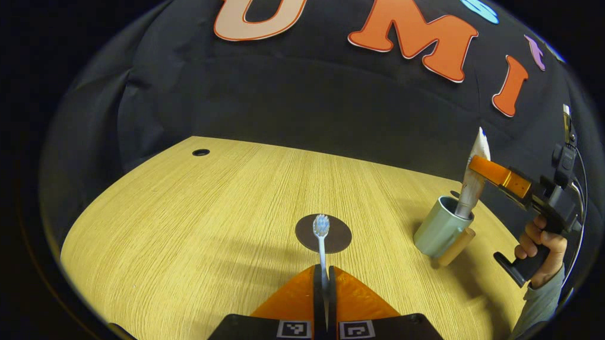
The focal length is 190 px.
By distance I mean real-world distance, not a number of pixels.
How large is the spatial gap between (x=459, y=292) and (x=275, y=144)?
2.054ft

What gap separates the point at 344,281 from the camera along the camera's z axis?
0.351 ft

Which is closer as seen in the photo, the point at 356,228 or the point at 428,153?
the point at 356,228

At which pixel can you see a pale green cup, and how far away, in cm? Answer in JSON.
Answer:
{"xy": [439, 234], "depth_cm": 21.5}

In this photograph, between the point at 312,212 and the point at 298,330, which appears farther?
the point at 312,212

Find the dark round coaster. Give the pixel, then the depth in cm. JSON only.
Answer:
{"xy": [336, 235], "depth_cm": 27.2}

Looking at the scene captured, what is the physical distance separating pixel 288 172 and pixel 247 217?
190mm

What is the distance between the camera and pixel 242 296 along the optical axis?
0.512 feet

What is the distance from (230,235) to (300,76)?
0.446 m

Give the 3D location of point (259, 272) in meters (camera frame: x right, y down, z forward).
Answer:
(-0.056, 0.137, 0.192)

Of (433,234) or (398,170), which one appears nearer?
(433,234)

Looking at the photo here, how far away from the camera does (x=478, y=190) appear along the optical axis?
0.177m

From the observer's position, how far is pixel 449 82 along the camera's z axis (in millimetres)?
403

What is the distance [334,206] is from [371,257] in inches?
5.36

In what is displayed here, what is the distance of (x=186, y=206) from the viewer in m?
0.281

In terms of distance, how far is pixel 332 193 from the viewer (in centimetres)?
38.9

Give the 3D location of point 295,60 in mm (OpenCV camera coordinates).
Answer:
(-28, -326, 419)

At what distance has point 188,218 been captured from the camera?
257 millimetres

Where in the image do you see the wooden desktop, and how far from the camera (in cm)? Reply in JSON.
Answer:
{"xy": [193, 225], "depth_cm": 24.5}

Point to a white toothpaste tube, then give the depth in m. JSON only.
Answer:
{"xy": [472, 177], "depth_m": 0.184}

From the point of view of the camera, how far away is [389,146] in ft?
1.867
